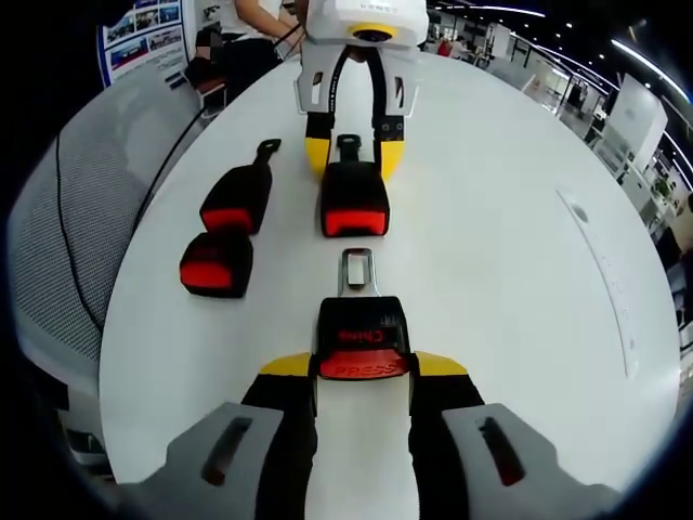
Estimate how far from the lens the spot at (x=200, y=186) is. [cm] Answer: 21.9 cm.
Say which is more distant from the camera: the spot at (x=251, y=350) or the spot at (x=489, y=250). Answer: The spot at (x=489, y=250).
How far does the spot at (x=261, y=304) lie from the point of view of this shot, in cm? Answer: 14.9 cm.
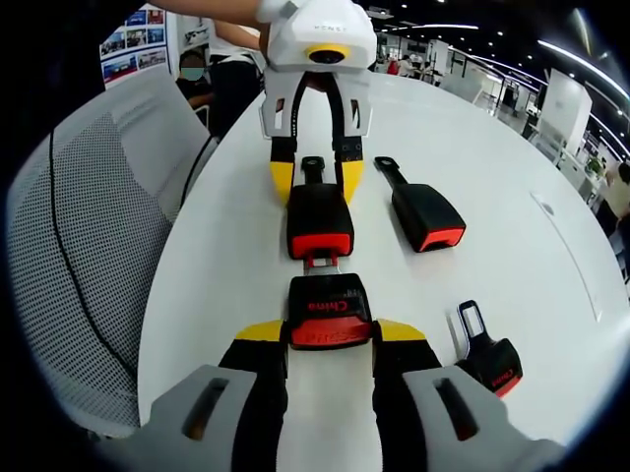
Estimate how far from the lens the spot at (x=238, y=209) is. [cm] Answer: 20.9 cm.
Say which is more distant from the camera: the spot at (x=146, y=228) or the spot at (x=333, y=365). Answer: The spot at (x=146, y=228).
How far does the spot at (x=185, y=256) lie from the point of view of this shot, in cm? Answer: 16.9 cm.
